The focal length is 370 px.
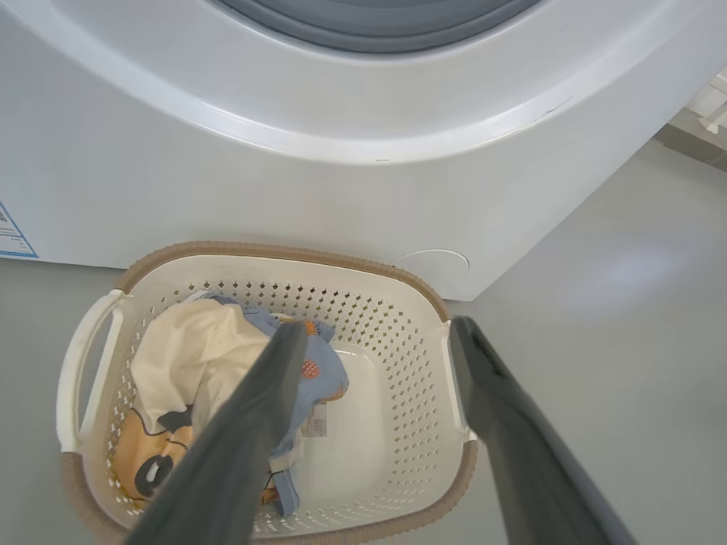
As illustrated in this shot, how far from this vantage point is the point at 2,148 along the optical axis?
0.259 metres

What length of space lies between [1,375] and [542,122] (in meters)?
0.501

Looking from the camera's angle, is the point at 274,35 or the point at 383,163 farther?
the point at 383,163

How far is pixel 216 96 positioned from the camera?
0.259 meters

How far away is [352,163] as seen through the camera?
299 millimetres

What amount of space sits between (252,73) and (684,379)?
796 mm

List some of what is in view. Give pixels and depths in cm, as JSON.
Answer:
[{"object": "basket", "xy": [282, 251], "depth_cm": 34.3}, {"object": "blue garment", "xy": [325, 375], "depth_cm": 32.8}]

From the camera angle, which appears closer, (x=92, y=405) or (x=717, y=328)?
(x=92, y=405)

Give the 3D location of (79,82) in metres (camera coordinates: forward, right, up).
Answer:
(0.226, -0.170, 0.113)

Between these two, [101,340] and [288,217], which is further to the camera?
[288,217]

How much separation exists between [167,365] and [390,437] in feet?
0.787

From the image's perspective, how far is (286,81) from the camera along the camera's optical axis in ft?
0.835

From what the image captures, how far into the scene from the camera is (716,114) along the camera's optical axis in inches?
41.50

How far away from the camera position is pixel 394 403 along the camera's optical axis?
1.329ft

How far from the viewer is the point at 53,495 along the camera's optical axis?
307 mm

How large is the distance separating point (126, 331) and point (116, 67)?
174 millimetres

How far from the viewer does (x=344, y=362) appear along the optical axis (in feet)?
1.450

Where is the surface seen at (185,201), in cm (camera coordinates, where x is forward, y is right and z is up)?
(32.0, -14.9, 5.9)
